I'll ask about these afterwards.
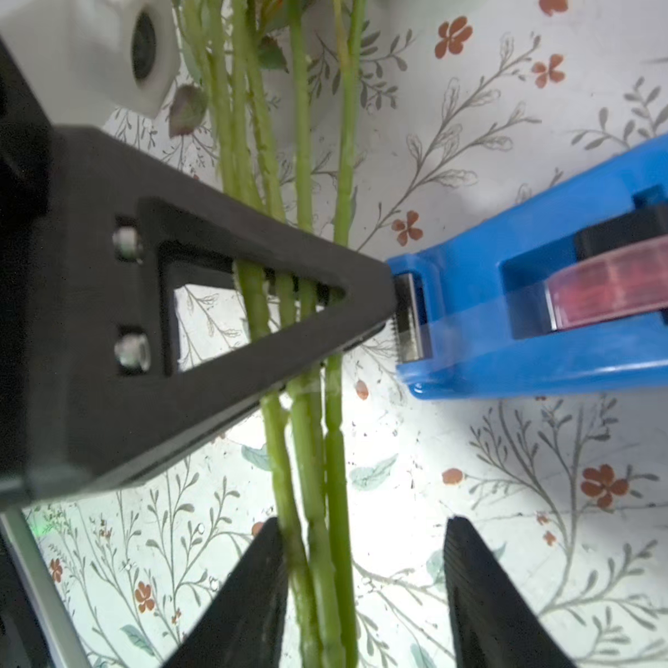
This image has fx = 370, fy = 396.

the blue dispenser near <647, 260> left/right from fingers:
0.060 meters right
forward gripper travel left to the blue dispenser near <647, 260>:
0.017 meters
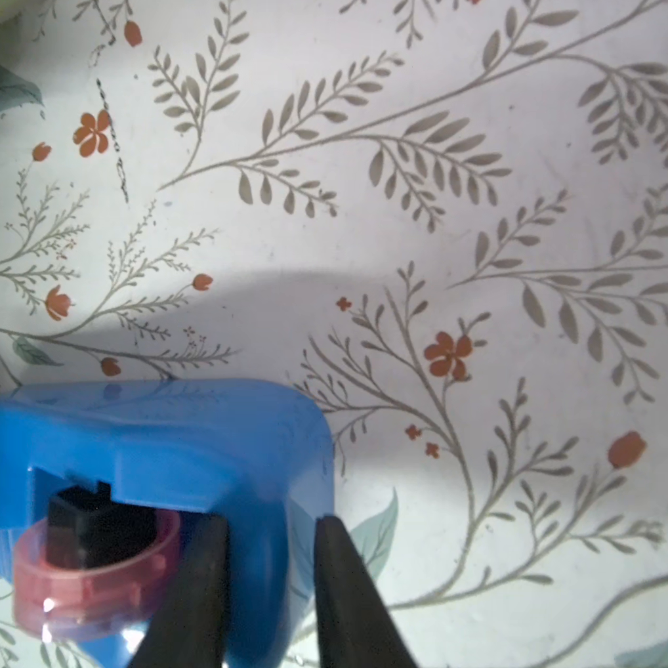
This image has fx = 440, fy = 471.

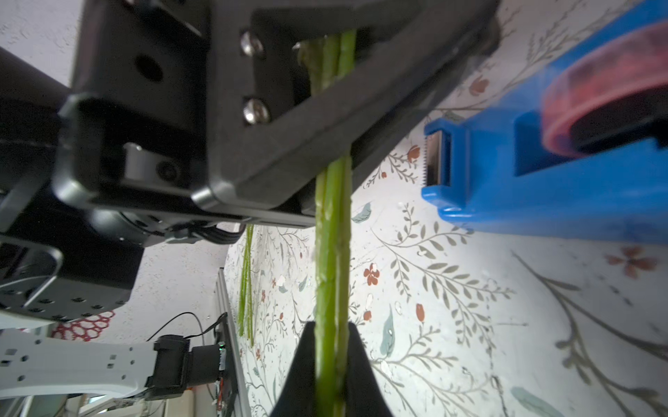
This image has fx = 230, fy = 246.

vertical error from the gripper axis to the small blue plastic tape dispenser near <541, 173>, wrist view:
0.061 meters up
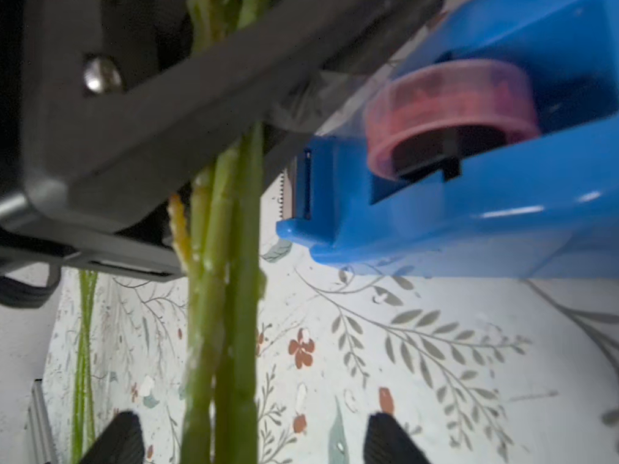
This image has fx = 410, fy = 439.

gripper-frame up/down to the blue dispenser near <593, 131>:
0.067 meters up
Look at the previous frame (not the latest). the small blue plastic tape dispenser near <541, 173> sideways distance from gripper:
0.071 meters right
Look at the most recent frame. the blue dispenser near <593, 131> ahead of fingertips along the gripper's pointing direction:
0.007 meters
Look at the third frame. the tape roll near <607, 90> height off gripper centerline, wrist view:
0.085 meters up
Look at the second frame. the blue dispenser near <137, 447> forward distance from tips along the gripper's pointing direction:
0.010 meters
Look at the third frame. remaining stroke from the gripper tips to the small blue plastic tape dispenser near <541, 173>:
0.014 meters
